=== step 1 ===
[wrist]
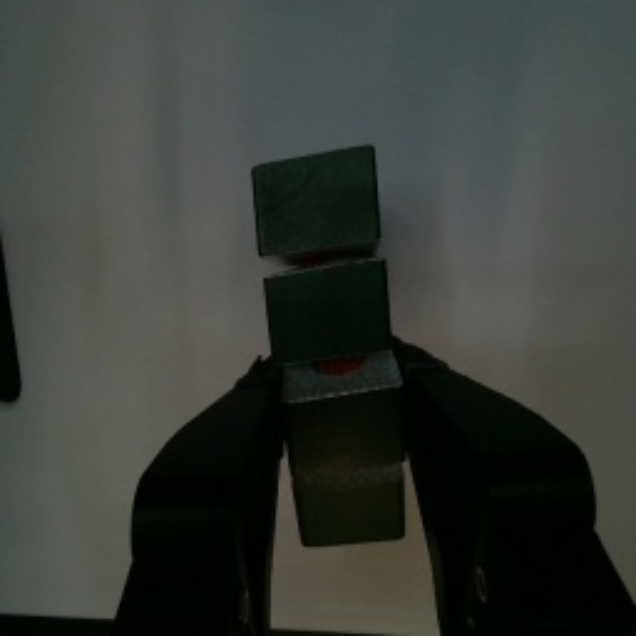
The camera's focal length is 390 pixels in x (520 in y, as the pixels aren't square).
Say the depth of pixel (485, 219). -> About 0.167 m.
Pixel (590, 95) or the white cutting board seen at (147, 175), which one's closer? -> Pixel (590, 95).
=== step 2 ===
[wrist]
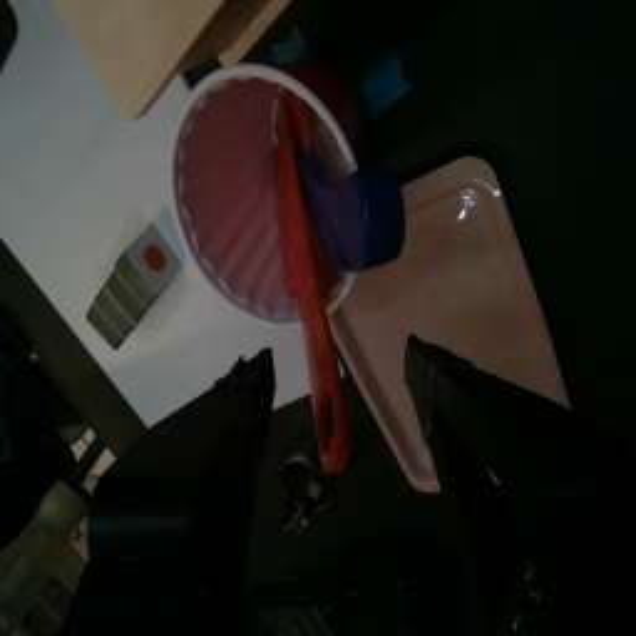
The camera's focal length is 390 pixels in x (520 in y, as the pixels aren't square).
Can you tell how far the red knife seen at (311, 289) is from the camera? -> About 0.165 m.
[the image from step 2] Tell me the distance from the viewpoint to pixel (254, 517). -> About 0.501 m.
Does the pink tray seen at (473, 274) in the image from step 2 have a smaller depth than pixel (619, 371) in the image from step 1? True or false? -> False.
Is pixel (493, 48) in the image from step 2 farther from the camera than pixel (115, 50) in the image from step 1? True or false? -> True.
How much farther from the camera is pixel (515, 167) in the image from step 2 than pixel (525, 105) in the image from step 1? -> 0.089 m.
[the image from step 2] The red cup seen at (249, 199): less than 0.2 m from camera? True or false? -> False.
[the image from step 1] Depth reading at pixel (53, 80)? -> About 0.180 m.
